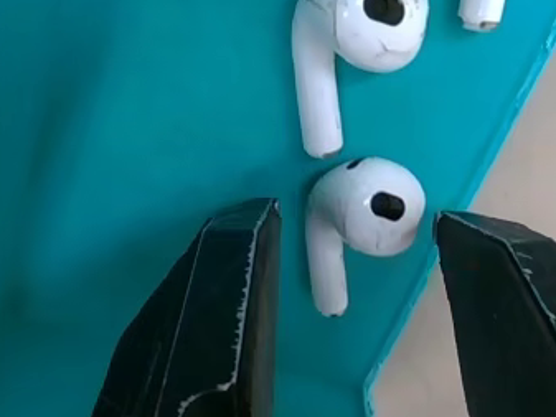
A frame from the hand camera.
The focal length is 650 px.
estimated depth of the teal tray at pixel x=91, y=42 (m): 0.094
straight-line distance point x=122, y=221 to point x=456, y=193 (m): 0.054
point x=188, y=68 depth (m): 0.097
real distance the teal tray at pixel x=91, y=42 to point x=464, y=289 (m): 0.063
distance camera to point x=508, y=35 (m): 0.094
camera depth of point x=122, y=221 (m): 0.105
